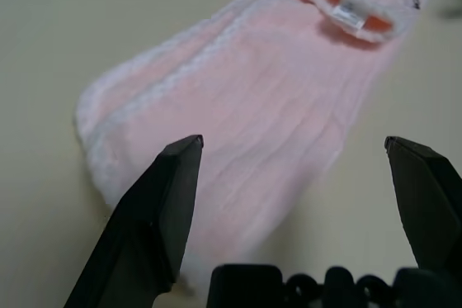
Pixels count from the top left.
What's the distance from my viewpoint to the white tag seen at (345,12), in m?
The camera is 0.248 m from the white tag seen at (345,12).
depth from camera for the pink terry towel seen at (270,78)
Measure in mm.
214 mm.
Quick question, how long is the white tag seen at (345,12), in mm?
Looks like 26 mm.
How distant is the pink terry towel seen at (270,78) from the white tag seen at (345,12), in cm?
roughly 8.6 cm
